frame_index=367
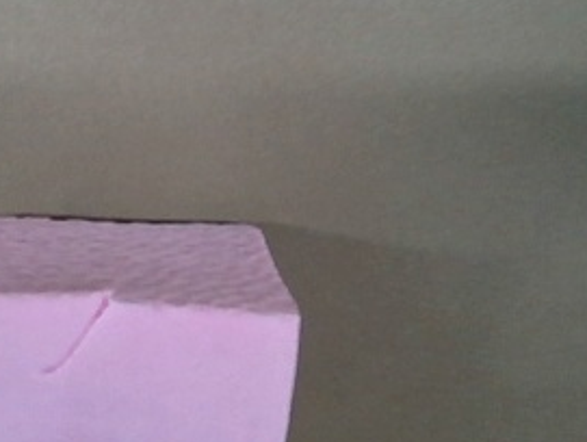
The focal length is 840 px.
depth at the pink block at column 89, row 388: 4.7 in.
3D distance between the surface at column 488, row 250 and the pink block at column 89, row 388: 4.0 in.
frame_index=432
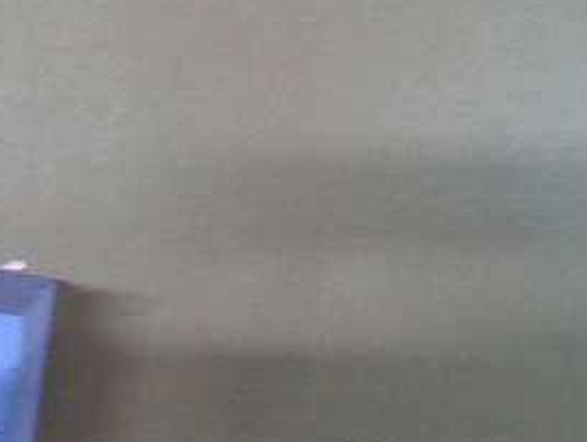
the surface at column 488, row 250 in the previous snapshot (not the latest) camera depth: 7.5 in.
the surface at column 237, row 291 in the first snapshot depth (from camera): 5.1 in.
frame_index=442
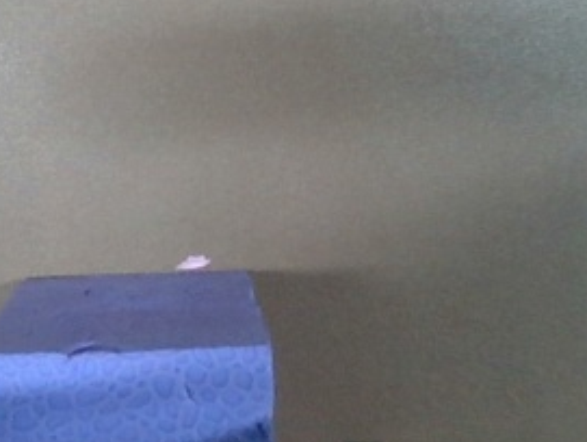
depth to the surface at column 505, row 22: 8.6 in.
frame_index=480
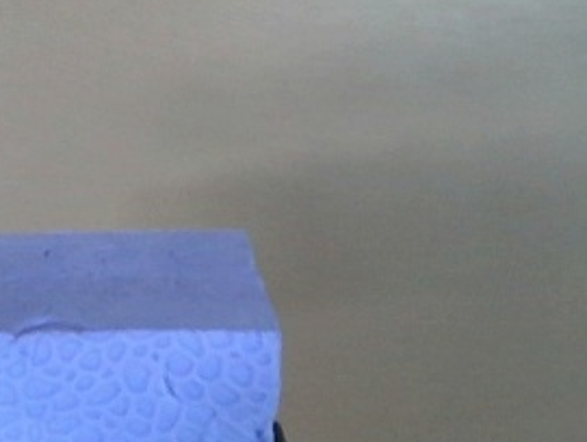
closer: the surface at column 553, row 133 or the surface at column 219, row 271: The surface at column 219, row 271.
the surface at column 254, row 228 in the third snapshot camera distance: 8.6 in.
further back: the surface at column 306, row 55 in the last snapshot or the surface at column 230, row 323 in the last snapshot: The surface at column 306, row 55 in the last snapshot.
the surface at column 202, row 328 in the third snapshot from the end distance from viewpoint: 11.1 in.
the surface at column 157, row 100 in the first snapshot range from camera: 6.8 in.
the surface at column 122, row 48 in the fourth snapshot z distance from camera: 12.3 in.
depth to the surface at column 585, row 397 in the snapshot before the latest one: 9.4 in.
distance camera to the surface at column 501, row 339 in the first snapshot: 7.7 in.
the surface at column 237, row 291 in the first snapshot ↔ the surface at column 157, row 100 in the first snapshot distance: 2.3 in.
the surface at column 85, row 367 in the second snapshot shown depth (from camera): 10.9 in.
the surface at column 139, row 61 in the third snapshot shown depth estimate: 8.2 in.
